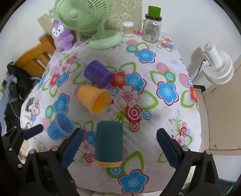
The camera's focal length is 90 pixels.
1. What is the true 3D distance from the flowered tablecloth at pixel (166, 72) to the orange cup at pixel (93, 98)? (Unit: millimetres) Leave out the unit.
265
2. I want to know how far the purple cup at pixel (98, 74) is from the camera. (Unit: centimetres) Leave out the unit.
25.2
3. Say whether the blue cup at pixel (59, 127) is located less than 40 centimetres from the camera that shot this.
yes
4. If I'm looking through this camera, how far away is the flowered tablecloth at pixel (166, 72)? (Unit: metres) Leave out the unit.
0.295
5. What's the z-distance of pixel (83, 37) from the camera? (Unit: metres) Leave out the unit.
0.434
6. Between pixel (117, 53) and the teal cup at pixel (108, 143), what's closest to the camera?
teal cup at pixel (108, 143)
